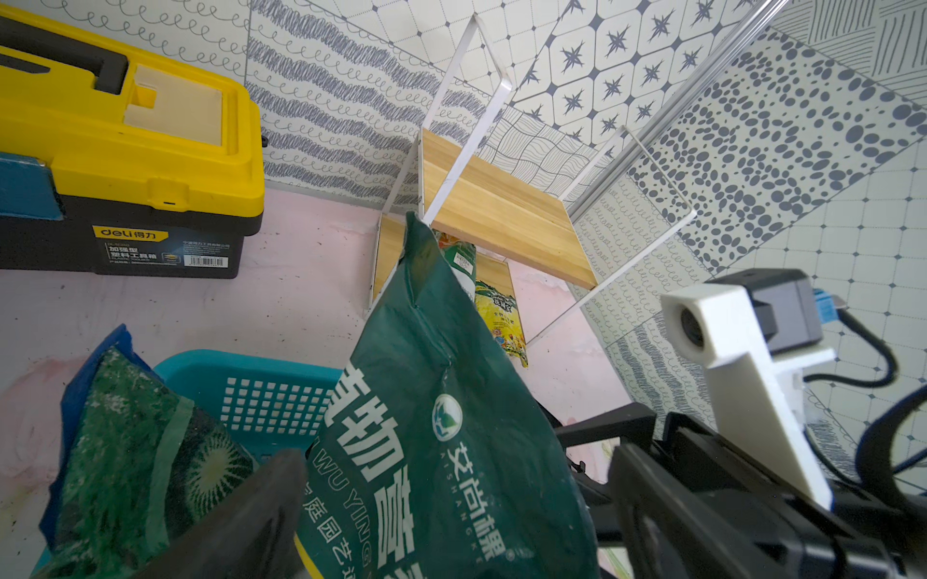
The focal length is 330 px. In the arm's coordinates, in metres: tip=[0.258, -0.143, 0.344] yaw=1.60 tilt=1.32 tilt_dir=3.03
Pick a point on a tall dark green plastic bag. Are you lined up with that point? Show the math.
Tall dark green plastic bag: pixel (442, 491)
Going straight down, the gripper lands at: (359, 538)
Offset right in the picture ~ 0.017 m
Offset up in the picture ~ 0.008 m
Picture right, in the arm's axes = (cos(yaw), sin(yaw)) = (cos(1.60), sin(1.60)) = (-0.029, 1.000)
Picture up, in the arm's axes = (-sin(yaw), cos(yaw)) = (-1.000, -0.029)
Move = offset right * picture right + offset up * picture up = 0.017 * (-0.029, 1.000) + 0.008 * (-1.000, -0.029) = (-0.008, 0.017) m
New position = tip + move = (0.258, -0.143) + (-0.008, 0.017) = (0.250, -0.126) m
Distance to move = sqrt((-0.008)**2 + 0.017**2) = 0.019 m
Lined up (within 0.02 m)? 0.019 < 0.02, so yes
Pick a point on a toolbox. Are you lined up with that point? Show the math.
Toolbox: pixel (133, 163)
Going straight down, the gripper lands at: (359, 538)
Offset right in the picture ~ -0.234 m
Offset up in the picture ~ 0.231 m
Picture right, in the arm's axes = (cos(yaw), sin(yaw)) = (cos(1.60), sin(1.60)) = (-0.029, 1.000)
Picture up, in the arm's axes = (-sin(yaw), cos(yaw)) = (-1.000, -0.029)
Move = offset right * picture right + offset up * picture up = -0.234 * (-0.029, 1.000) + 0.231 * (-1.000, -0.029) = (-0.224, -0.241) m
New position = tip + move = (0.258, -0.143) + (-0.224, -0.241) = (0.034, -0.384) m
Distance to move = sqrt((-0.224)**2 + (-0.241)**2) = 0.329 m
Lined up (within 0.02 m)? 0.329 >= 0.02, so no
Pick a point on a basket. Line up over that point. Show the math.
Basket: pixel (268, 396)
Going straight down, the gripper lands at: (359, 538)
Offset right in the picture ~ -0.072 m
Offset up in the picture ~ 0.121 m
Picture right, in the arm's axes = (cos(yaw), sin(yaw)) = (cos(1.60), sin(1.60)) = (-0.029, 1.000)
Picture up, in the arm's axes = (-sin(yaw), cos(yaw)) = (-1.000, -0.029)
Move = offset right * picture right + offset up * picture up = -0.072 * (-0.029, 1.000) + 0.121 * (-1.000, -0.029) = (-0.119, -0.076) m
New position = tip + move = (0.258, -0.143) + (-0.119, -0.076) = (0.139, -0.219) m
Distance to move = sqrt((-0.119)**2 + (-0.076)**2) = 0.141 m
Lined up before the move (within 0.02 m)? 0.141 >= 0.02, so no
